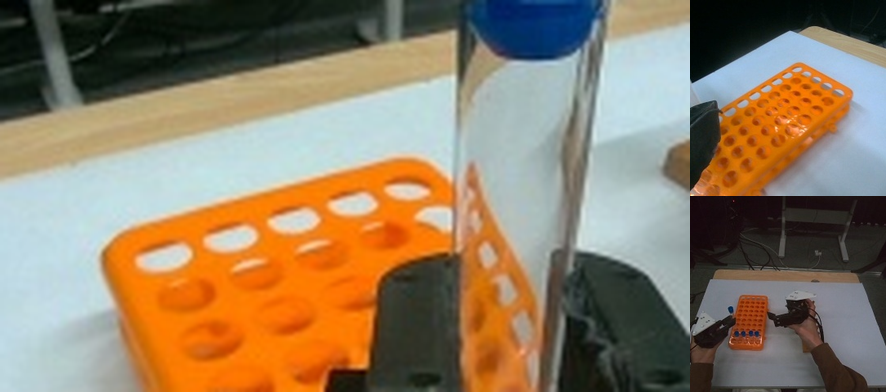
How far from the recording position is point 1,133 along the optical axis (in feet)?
1.567

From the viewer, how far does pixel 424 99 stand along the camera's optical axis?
18.37 inches

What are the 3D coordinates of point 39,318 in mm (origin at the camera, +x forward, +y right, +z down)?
(317, -114, 47)

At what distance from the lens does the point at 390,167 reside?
311 millimetres

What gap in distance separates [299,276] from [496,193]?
0.188 metres

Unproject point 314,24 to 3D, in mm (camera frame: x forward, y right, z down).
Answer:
(2204, -70, -435)

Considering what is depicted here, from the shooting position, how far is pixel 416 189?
0.342m

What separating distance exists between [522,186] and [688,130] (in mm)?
405

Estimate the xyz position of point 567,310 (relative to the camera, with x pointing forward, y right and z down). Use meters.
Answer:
(0.087, 0.024, 0.012)

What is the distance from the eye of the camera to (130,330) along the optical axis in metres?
0.246

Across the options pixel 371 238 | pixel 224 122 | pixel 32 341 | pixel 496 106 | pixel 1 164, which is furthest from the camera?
pixel 224 122

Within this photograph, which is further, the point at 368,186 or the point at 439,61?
the point at 439,61

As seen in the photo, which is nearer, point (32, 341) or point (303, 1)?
point (32, 341)

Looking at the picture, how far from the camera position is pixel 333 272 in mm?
261

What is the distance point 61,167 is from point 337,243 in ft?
0.625

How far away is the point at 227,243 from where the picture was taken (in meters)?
0.311

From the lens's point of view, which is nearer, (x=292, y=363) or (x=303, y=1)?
(x=292, y=363)

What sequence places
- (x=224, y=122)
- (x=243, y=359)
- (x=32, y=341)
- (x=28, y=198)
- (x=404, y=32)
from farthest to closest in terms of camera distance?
(x=404, y=32)
(x=224, y=122)
(x=28, y=198)
(x=32, y=341)
(x=243, y=359)

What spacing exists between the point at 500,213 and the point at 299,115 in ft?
1.253

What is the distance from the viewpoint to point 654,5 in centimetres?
64.1

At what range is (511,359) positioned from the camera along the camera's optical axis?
0.083 metres

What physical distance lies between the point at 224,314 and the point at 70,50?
6.310 ft

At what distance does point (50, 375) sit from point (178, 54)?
183.1cm
